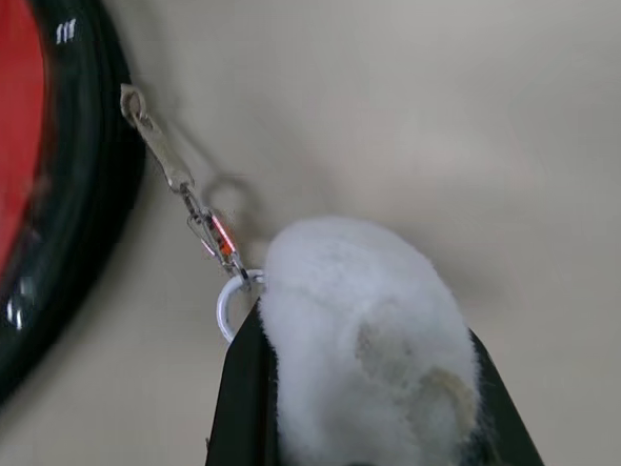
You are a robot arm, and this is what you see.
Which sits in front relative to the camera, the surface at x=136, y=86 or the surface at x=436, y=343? The surface at x=436, y=343.
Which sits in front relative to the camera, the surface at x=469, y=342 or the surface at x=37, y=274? The surface at x=469, y=342.
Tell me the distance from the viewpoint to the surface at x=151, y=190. 12.7 centimetres.
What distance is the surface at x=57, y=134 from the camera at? 11.6 centimetres.
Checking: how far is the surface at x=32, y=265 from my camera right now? 11.4 centimetres.
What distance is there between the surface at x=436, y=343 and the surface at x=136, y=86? 11.9 centimetres.
